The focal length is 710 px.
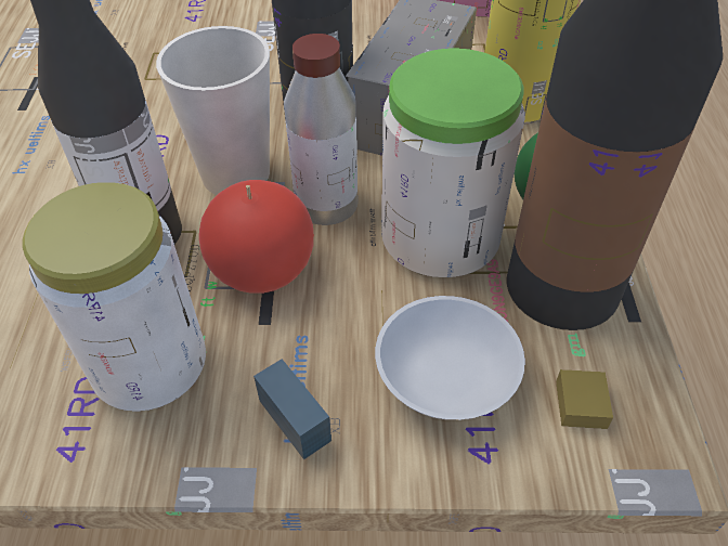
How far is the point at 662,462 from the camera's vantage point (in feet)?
1.357

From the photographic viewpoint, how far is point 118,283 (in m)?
0.349

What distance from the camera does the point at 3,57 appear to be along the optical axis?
0.695 m

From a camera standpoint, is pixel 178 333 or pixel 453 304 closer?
pixel 178 333

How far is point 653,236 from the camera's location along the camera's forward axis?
4.605 ft

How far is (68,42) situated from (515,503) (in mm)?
357

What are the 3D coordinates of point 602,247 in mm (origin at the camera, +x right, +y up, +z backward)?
(135, 14, -412)

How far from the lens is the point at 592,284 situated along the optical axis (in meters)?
0.438

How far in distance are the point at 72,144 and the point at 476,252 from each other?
10.61 inches

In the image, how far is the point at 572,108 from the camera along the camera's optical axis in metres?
0.360

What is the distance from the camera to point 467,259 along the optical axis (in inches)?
19.11

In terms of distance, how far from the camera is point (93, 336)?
14.55 inches

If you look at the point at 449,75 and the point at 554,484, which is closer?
the point at 554,484

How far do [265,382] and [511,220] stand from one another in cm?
23.3

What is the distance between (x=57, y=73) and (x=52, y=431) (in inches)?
8.42

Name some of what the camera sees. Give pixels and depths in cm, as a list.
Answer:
- cup [223,112]: 48.6 cm
- bowl [450,358]: 45.5 cm
- jar [449,159]: 41.6 cm
- block [293,408]: 40.4 cm

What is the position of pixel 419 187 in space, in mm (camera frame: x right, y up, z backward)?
(34, 52, -440)
